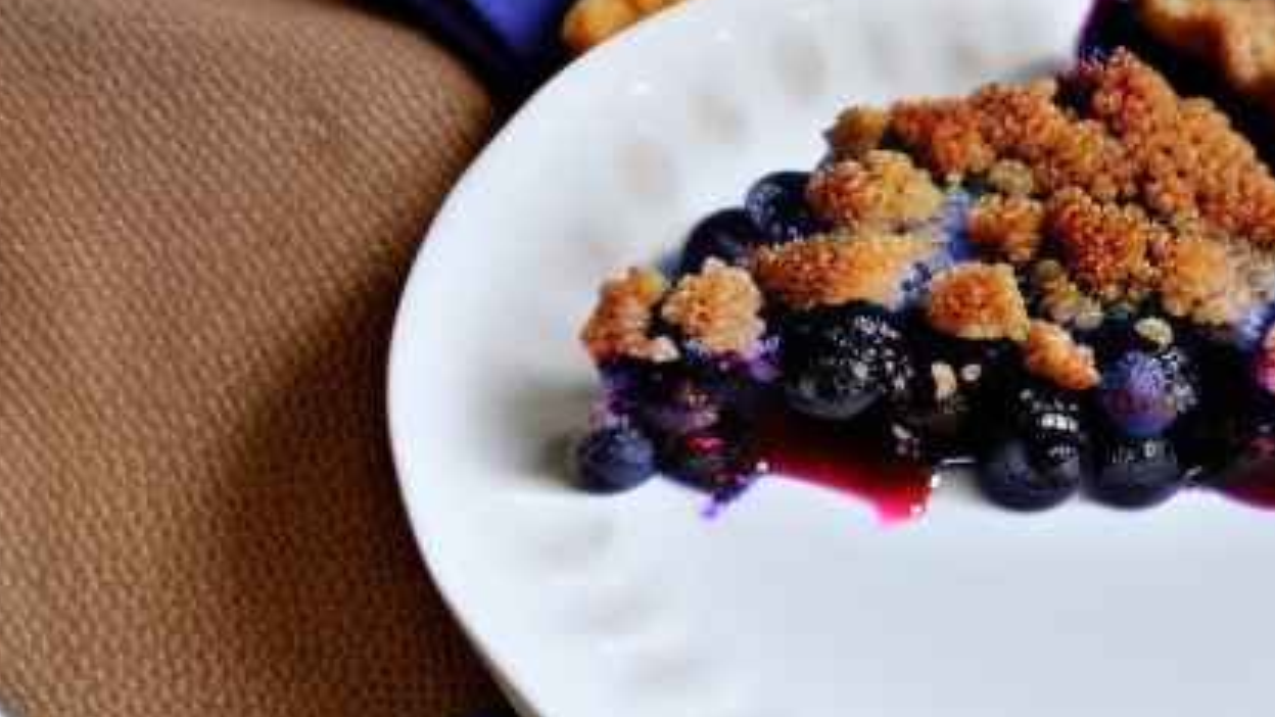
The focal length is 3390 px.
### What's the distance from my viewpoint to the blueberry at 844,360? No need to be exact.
40 cm

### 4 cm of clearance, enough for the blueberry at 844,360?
yes

